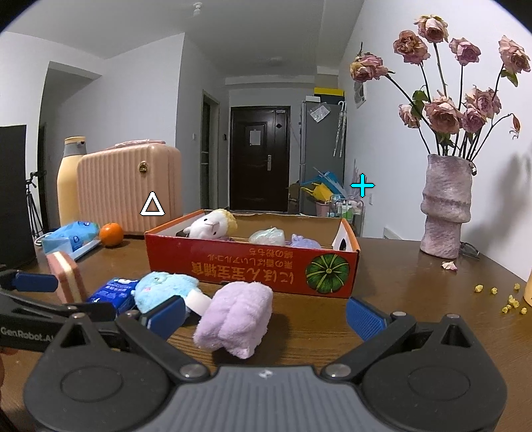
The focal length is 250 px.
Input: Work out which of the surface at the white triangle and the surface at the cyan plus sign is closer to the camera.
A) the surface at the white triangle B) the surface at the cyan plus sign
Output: A)
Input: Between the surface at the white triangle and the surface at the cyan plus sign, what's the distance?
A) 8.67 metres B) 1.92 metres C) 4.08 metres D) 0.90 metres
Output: B)
